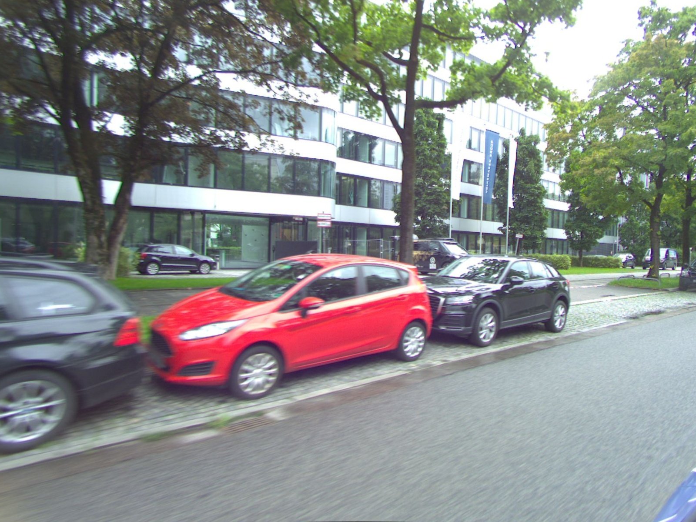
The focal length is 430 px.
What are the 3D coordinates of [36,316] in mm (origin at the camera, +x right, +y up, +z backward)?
(-2367, -409, -3355)

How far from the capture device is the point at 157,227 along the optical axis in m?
26.4

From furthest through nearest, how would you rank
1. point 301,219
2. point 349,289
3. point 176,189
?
point 301,219
point 176,189
point 349,289

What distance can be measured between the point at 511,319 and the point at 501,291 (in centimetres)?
56

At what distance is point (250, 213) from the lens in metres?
26.7

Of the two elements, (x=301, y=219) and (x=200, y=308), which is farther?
(x=301, y=219)

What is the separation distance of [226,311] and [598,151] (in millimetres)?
20213

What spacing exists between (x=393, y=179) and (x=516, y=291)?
2731 cm

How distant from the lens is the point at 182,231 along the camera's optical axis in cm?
2610

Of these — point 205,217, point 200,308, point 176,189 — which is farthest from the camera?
point 205,217

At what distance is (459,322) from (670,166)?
1951 cm

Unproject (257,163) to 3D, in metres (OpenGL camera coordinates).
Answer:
(-5.19, 5.42, -25.00)

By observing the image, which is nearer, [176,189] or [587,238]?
[176,189]

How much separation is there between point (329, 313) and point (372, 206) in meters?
28.1

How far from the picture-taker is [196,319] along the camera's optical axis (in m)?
4.58

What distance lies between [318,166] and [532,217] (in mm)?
20957

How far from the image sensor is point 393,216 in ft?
112

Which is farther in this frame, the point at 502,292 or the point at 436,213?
the point at 436,213

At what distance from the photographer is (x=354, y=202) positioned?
32.0m

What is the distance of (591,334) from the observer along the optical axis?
8.34 meters

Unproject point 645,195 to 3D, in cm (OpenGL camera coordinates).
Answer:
(1423, 304, -2026)

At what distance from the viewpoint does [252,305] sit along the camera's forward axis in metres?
4.69

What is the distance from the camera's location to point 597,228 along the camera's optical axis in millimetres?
45393
